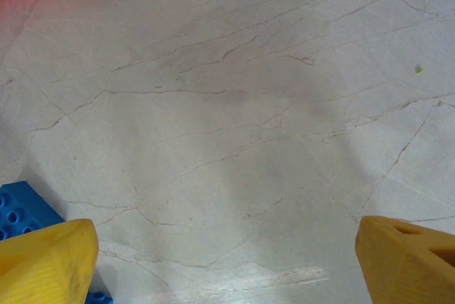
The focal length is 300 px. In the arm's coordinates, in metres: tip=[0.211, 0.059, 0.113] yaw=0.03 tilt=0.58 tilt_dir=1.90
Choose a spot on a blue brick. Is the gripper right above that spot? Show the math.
Blue brick: pixel (16, 212)
Going straight down, the gripper lands at: (256, 189)
Offset right in the picture ≈ -0.162 m
Offset up in the picture ≈ -0.016 m
Picture right, in the arm's axes = (cos(yaw), sin(yaw)) = (cos(0.03), sin(0.03)) = (1.000, 0.030)
Picture up, in the arm's axes = (-sin(yaw), cos(yaw)) = (-0.030, 1.000)
Move = offset right * picture right + offset up * picture up = -0.162 * (1.000, 0.030) + (-0.016) * (-0.030, 1.000) = (-0.162, -0.021) m
New position = tip + move = (0.211, 0.059) + (-0.162, -0.021) = (0.049, 0.038) m
Distance to move = sqrt((-0.162)^2 + (-0.021)^2) = 0.163 m
Lined up (within 0.02 m)? 0.163 >= 0.02, so no
